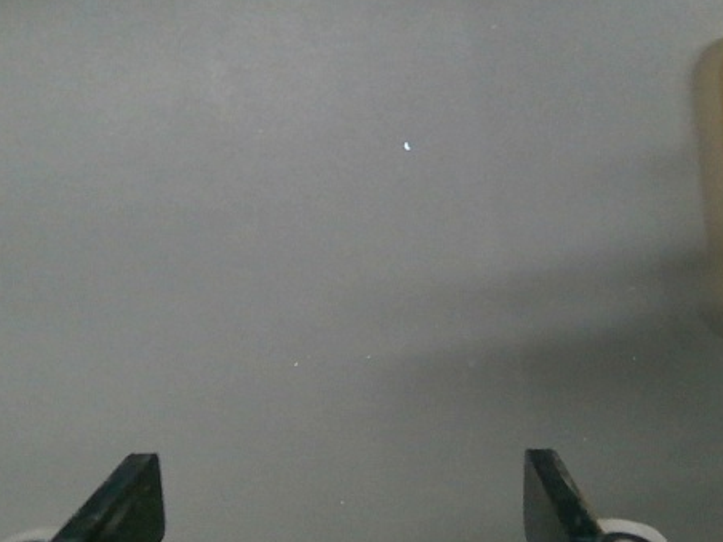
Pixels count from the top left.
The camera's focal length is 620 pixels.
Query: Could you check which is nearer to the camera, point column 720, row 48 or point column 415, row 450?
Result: Point column 720, row 48.
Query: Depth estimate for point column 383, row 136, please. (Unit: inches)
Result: 20.9 inches.
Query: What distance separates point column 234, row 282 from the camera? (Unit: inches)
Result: 22.3 inches.
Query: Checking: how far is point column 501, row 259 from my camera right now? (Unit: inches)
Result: 21.6 inches.
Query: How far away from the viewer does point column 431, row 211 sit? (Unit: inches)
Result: 21.4 inches.
